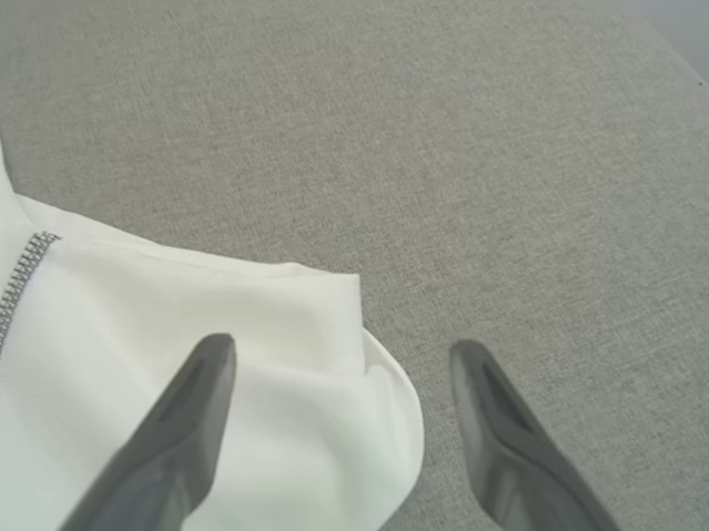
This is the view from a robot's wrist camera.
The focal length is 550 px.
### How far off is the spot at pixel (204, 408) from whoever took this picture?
approximately 8.4 centimeters

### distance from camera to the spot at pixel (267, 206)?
approximately 21.3 centimeters

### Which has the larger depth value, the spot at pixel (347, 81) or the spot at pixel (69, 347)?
the spot at pixel (347, 81)

